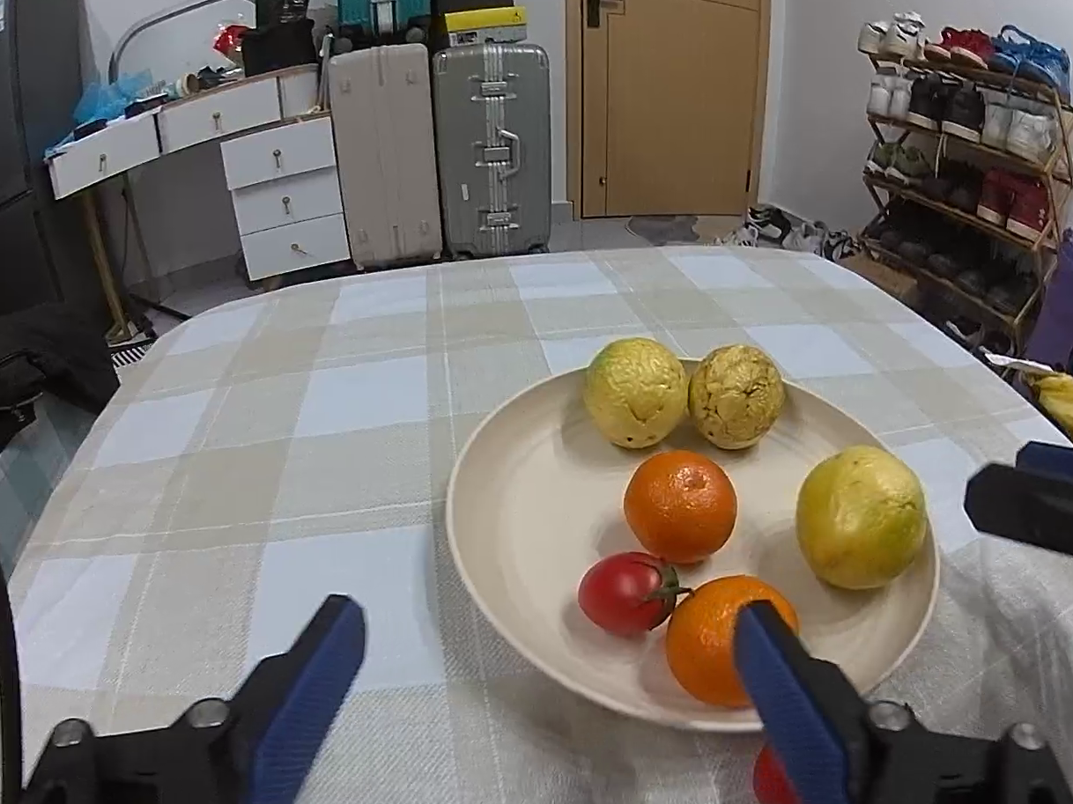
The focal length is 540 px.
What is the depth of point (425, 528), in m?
0.250
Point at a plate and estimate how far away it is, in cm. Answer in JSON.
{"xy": [514, 468], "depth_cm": 26.2}
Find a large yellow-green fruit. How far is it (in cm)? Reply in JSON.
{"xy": [862, 518], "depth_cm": 17.5}
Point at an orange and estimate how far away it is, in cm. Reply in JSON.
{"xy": [717, 639], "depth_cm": 15.8}
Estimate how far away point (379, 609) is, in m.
0.214
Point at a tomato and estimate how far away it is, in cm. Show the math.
Location: (625, 595)
Edge pixels: (600, 628), (655, 559)
Apparent size = √((655 − 600)² + (628 − 559)²) = 88 px
True size ≈ 3.1 cm
Distance from the camera = focal length × true size / apparent size = 540 × 3.1 / 88 = 19.0 cm
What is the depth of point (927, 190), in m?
1.305
